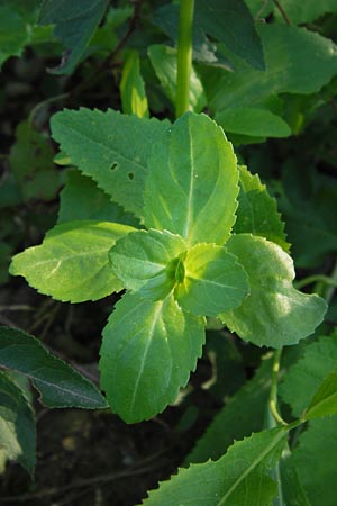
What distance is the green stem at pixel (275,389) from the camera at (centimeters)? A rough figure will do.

49

